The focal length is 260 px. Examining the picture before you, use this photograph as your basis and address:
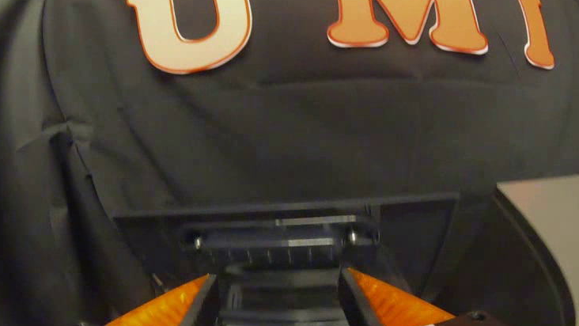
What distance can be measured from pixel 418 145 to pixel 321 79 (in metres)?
0.263

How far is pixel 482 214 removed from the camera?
53.9cm

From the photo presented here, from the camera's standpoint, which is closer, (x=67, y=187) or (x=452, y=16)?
(x=452, y=16)

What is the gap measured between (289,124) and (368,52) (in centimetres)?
23.6

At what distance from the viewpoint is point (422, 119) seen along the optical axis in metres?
0.479

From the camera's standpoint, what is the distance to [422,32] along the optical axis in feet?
1.288

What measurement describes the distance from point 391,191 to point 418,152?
0.121 meters

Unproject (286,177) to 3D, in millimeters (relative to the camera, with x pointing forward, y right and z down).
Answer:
(582, -6, 38)

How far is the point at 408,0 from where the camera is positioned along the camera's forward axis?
14.08 inches

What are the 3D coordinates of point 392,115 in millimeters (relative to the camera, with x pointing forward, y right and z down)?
(485, 212, -111)

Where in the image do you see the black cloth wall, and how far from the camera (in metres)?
(277, 142), 0.545 metres

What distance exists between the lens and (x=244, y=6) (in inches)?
16.04

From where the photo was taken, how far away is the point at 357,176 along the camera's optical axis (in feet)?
1.827

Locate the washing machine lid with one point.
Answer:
(285, 229)

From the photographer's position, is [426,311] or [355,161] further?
[355,161]

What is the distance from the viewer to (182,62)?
47.9cm

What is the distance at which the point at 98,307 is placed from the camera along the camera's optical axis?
0.448m

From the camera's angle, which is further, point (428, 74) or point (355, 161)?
point (355, 161)

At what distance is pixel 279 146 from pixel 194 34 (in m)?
0.341
